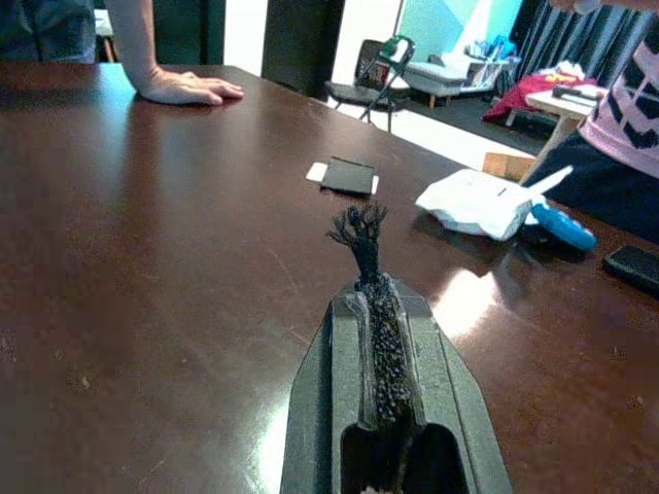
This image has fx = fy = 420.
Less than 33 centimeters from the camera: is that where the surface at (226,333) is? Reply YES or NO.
YES.

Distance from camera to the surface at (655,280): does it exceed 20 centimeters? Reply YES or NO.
YES.

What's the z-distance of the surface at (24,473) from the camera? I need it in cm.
16.6

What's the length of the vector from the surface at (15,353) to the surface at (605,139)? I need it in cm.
67.1

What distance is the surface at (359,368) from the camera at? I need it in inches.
2.9

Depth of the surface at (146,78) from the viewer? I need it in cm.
59.2

